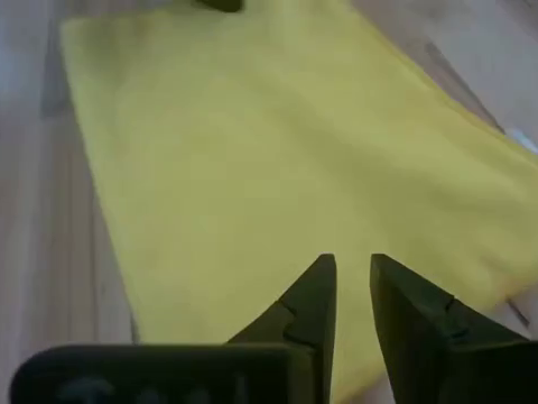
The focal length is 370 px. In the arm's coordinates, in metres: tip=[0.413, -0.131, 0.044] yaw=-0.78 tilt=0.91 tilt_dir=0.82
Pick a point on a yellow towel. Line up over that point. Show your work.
Yellow towel: pixel (283, 147)
Spot straight below the gripper: (346, 315)
Error right in the image: about -0.033 m
Error up in the image: about 0.094 m
Image right, in the arm's axes = (cos(yaw), sin(yaw)) = (cos(-0.78), sin(-0.78)) = (0.711, -0.703)
Image up, in the arm's axes = (-sin(yaw), cos(yaw)) = (0.703, 0.711)
Move = error right * image right + error up * image up = -0.033 * (0.711, -0.703) + 0.094 * (0.703, 0.711) = (0.043, 0.090) m
Goal = tip + move = (0.413, -0.131) + (0.043, 0.090) = (0.456, -0.041) m
Length of the move = sqrt(0.043^2 + 0.090^2) = 0.100 m
Lined up before the move (within 0.02 m)? 0.100 >= 0.02, so no
